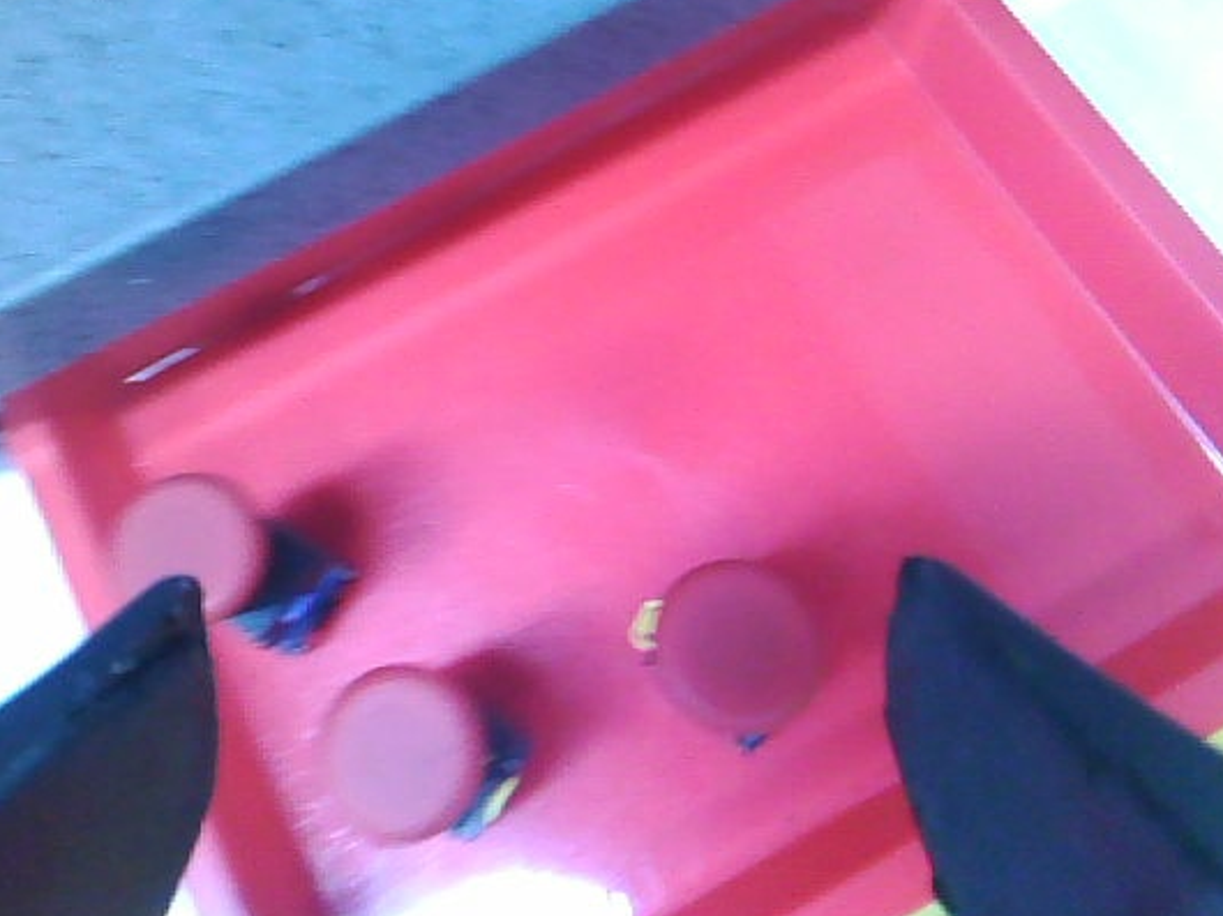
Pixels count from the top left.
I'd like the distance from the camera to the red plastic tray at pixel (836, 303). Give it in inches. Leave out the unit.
14.0
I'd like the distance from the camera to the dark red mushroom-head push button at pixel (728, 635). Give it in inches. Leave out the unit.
9.9
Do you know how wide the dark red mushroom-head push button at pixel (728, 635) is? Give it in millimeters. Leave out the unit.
35
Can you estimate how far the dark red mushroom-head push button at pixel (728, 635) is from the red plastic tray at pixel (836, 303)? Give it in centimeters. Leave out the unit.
13.9
